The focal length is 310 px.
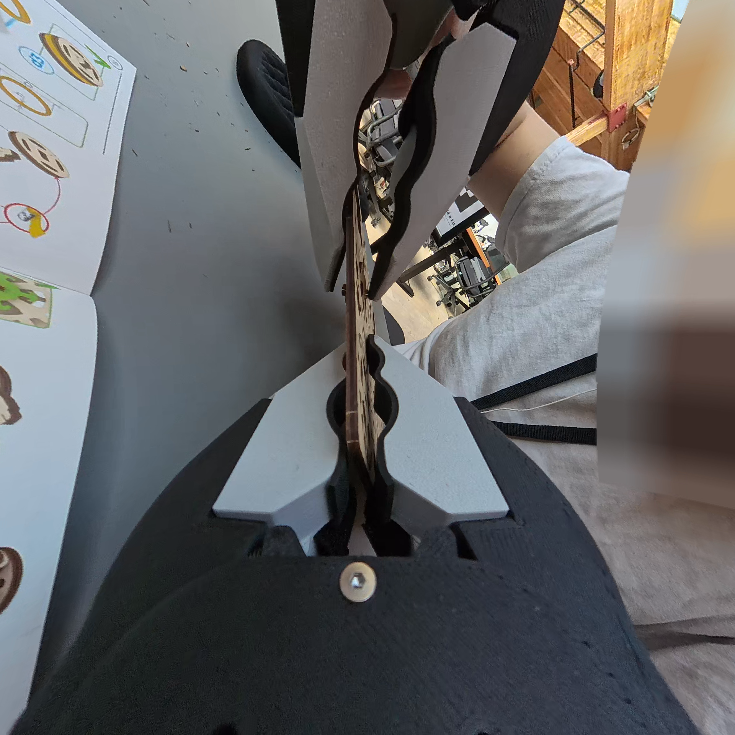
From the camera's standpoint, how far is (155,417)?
4.54 inches

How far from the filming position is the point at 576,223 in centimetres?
33.1

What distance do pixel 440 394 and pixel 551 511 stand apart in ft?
0.138

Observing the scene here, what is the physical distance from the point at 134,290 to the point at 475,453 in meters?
0.142

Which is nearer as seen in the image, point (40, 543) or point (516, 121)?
point (40, 543)

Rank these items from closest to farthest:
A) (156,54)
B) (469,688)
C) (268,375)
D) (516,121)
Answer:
(469,688) → (268,375) → (156,54) → (516,121)

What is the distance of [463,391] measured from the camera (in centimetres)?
33.9

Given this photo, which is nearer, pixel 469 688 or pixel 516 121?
pixel 469 688

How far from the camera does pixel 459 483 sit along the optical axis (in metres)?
0.070

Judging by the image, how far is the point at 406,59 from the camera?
13.2 centimetres

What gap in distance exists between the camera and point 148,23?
7.68 inches

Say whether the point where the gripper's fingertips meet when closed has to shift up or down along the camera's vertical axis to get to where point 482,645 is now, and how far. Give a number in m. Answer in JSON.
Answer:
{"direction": "down", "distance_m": 0.054}

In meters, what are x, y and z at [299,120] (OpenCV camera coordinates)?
(-0.023, -0.084, 0.105)

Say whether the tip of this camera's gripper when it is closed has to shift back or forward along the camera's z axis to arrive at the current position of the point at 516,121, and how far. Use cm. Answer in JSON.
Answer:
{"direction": "forward", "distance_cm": 17.6}

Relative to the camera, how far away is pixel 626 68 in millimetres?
3766

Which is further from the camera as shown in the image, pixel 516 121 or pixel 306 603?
pixel 516 121

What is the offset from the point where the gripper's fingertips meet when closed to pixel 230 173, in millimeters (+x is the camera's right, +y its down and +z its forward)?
(-92, -117, 55)

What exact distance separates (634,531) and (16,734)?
340 millimetres

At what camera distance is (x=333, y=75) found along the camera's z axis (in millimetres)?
100

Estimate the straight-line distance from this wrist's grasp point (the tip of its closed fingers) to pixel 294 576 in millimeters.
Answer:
114

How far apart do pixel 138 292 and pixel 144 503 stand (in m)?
0.083

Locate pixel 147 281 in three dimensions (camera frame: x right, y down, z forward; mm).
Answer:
(-94, -37, 132)

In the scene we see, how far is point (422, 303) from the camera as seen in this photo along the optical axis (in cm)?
331.8

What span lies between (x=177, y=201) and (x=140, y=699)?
19.2cm

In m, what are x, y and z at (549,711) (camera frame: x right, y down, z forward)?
(0.023, 0.043, 0.038)

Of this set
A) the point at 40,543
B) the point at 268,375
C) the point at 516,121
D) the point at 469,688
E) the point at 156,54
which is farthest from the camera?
the point at 516,121

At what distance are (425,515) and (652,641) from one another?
0.318 m
